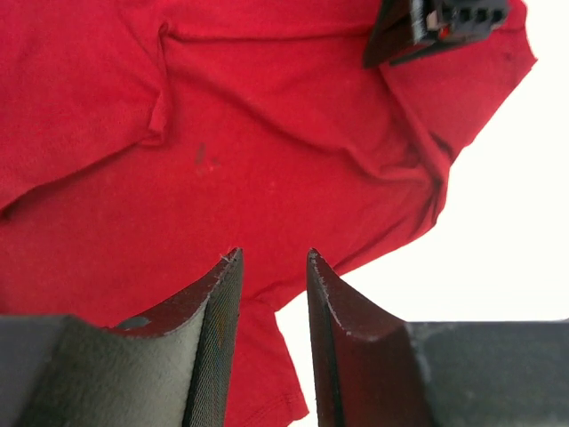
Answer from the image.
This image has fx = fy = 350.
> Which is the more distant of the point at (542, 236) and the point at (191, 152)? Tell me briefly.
Farther: the point at (542, 236)
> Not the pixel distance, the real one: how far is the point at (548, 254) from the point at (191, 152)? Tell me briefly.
Just about 41.6 centimeters.
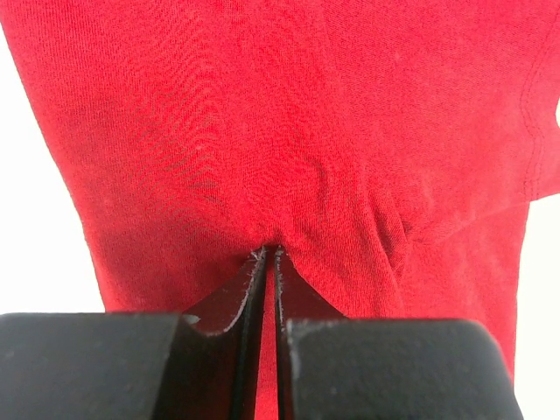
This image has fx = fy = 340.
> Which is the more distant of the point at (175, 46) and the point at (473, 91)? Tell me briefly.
Farther: the point at (473, 91)
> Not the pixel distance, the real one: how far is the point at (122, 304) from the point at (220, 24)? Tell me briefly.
Just about 12.2 centimeters.
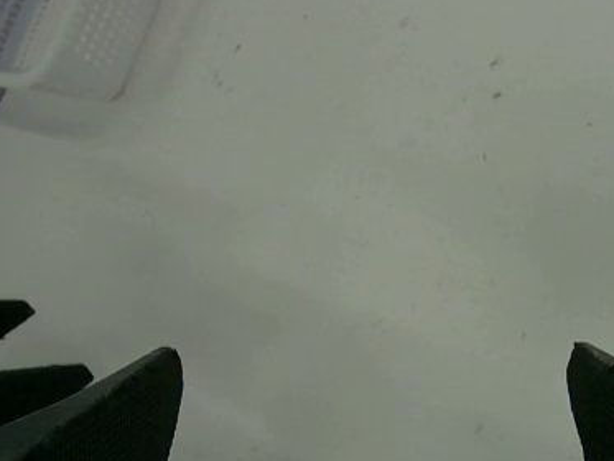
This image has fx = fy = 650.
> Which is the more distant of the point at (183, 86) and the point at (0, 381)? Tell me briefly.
Farther: the point at (183, 86)
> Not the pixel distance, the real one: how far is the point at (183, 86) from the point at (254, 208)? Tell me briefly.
Just about 15.9 centimeters.
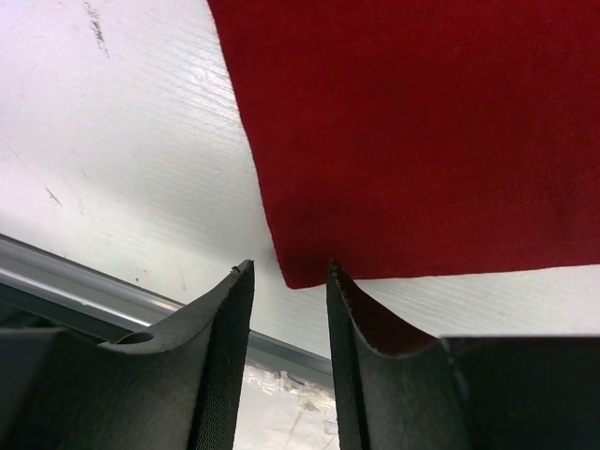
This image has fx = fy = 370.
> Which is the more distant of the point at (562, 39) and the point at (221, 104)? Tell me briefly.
Farther: the point at (221, 104)
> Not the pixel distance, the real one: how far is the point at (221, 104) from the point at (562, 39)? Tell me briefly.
Just about 11.0 centimeters.
